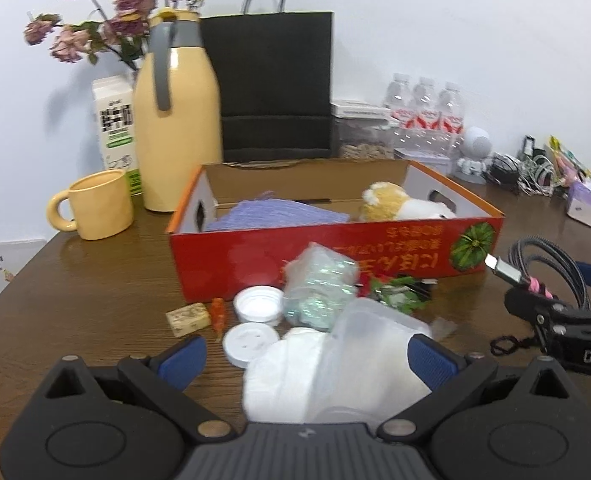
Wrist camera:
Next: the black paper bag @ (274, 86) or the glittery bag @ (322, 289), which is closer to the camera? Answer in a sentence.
Of the black paper bag @ (274, 86) and the glittery bag @ (322, 289), nearest the camera position is the glittery bag.
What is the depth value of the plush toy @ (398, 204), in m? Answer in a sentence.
The estimated depth of the plush toy @ (398, 204) from the camera is 0.348 m.
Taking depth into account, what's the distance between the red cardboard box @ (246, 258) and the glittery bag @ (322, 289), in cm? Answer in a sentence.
Going straight from the red cardboard box @ (246, 258) to the glittery bag @ (322, 289) covers 7.5 cm.
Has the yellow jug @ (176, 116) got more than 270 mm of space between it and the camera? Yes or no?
Yes.
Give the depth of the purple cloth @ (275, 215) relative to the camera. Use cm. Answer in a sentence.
Relative to the camera, the purple cloth @ (275, 215) sits at a depth of 34.6 cm.
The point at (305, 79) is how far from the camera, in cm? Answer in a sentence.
Measured from the camera, the point at (305, 79) is 50.9 cm away.
